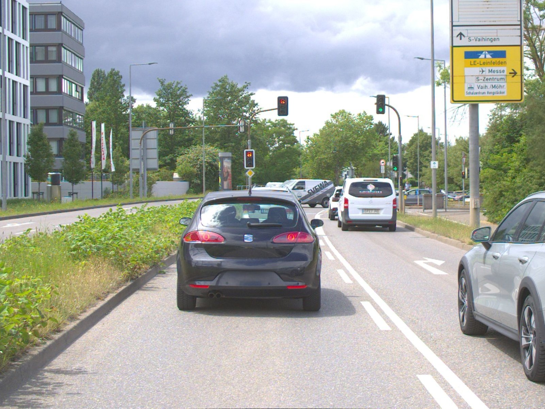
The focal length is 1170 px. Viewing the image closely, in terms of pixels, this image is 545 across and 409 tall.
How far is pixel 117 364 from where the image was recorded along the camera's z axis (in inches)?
392

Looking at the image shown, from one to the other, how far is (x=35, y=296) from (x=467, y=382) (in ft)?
12.7

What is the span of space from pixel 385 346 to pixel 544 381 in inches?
98.6

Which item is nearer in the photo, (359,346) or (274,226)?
(359,346)

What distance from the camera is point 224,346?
1107 centimetres

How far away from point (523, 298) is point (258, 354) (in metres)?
2.44

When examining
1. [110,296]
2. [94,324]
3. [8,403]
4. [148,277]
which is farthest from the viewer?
[148,277]

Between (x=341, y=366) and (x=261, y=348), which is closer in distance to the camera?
(x=341, y=366)

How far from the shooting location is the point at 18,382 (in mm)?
8335

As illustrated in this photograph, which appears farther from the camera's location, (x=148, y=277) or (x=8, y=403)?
(x=148, y=277)

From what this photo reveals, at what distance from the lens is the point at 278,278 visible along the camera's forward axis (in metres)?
13.0

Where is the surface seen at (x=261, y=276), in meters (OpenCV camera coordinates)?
(-0.12, 0.81, 13.12)

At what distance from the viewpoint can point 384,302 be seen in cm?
1526

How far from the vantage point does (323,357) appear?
34.3 ft

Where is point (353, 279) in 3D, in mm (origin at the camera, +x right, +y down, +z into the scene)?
(1323, 1222, 19156)

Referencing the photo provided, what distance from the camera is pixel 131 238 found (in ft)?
61.0

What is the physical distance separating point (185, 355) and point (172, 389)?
1721mm

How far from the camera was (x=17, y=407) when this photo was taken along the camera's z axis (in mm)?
8000

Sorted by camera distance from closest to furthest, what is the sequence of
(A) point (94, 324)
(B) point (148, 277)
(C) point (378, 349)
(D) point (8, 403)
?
1. (D) point (8, 403)
2. (C) point (378, 349)
3. (A) point (94, 324)
4. (B) point (148, 277)

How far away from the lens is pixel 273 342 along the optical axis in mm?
11414

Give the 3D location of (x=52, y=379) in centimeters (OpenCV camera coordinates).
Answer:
(-170, 134, 902)

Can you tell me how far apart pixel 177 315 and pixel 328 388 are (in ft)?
16.5

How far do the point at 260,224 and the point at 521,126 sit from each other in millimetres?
45993
